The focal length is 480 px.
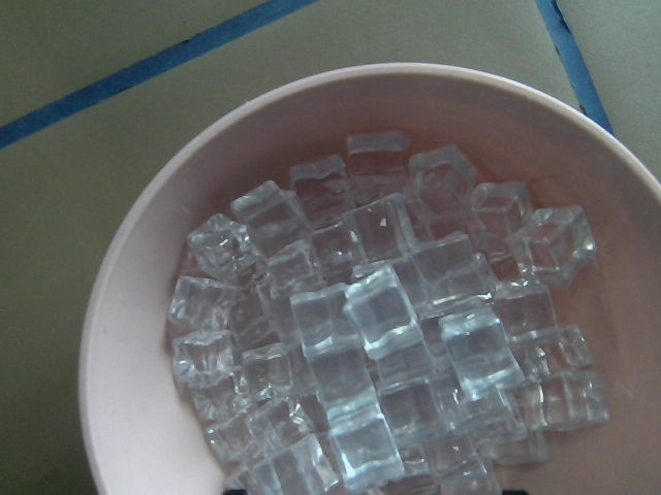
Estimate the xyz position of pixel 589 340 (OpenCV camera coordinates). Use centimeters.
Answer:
(10.7, 4.0, 19.9)

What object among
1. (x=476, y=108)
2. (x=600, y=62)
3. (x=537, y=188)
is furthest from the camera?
(x=600, y=62)

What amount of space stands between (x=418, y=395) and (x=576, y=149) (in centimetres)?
10.6

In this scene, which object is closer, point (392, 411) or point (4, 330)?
point (392, 411)

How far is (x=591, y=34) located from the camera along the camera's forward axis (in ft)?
0.78

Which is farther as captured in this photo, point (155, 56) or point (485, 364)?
point (155, 56)

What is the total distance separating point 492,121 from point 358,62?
10.2 cm

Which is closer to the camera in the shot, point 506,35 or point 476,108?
point 476,108

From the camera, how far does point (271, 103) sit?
145 millimetres

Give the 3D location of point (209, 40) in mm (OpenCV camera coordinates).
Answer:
(-62, -104, 242)

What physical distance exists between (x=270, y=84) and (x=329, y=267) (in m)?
0.11

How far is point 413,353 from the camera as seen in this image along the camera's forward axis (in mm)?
187

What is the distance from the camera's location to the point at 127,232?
0.483ft

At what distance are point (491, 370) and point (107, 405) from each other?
133 mm

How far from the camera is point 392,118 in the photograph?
0.17m

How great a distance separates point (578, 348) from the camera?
20.0 cm

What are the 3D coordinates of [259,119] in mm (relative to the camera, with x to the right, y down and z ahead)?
(-23, -40, 151)

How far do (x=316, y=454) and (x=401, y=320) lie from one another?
0.07m

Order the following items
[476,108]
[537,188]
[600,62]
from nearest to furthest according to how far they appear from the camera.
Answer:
[476,108] < [537,188] < [600,62]

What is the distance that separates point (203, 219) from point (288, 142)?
0.04m

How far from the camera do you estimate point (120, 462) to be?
0.16 m

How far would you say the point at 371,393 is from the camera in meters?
0.19

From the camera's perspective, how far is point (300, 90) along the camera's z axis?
0.474ft
